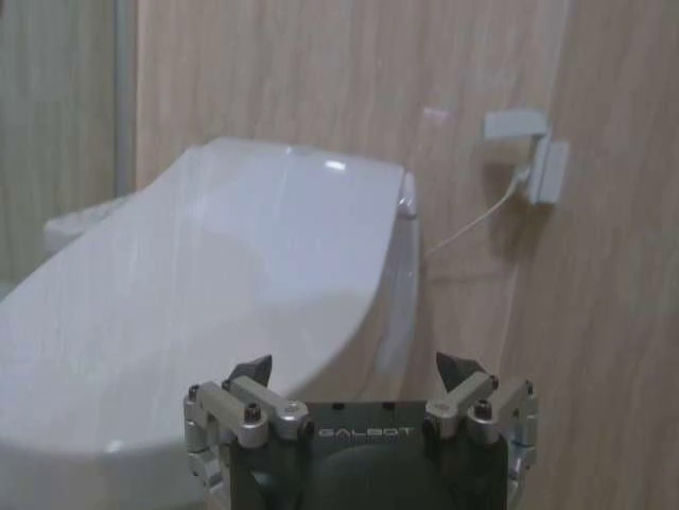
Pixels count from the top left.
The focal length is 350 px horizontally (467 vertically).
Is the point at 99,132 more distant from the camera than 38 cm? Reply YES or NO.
YES
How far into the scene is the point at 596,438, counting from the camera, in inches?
~15.1 in
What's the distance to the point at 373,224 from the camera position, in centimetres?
~44.4 cm
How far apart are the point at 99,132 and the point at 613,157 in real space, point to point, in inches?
~42.1 in
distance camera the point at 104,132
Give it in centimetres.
~88.0 cm
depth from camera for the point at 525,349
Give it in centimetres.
~59.9 cm
